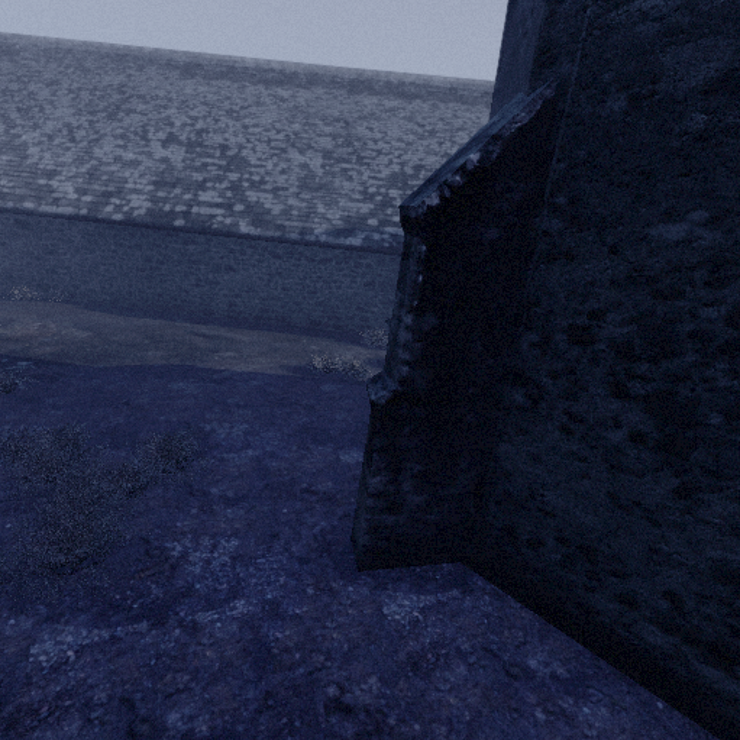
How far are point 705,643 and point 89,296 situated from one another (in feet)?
61.7

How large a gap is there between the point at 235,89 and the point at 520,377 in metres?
19.4

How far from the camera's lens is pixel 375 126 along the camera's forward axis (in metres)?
18.1

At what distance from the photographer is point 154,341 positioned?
13.3m

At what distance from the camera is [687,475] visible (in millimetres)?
3726

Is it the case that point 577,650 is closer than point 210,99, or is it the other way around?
point 577,650

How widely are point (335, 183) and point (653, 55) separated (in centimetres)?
1401

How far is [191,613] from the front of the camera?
4.67 m

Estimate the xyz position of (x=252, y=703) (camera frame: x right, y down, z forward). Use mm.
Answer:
(-1011, 2886, 3831)

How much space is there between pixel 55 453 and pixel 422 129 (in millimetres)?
16443

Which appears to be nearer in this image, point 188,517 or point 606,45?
point 606,45

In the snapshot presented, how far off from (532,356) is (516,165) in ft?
5.73

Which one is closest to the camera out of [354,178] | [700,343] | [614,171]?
[700,343]

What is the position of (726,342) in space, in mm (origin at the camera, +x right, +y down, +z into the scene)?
(2678, -195, 3429)

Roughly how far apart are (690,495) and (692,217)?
2.21 m

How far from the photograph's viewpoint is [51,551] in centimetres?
504

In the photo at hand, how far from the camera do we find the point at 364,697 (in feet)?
12.9

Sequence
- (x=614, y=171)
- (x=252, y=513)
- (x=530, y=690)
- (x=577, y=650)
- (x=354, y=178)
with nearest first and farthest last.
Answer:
(x=614, y=171), (x=530, y=690), (x=577, y=650), (x=252, y=513), (x=354, y=178)

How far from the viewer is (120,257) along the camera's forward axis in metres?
16.2

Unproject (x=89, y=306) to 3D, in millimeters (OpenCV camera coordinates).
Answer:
(-9589, -2104, 16332)

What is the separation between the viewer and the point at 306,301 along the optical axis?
52.6ft

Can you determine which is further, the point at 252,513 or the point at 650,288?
the point at 252,513

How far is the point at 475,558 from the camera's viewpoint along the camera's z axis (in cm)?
550
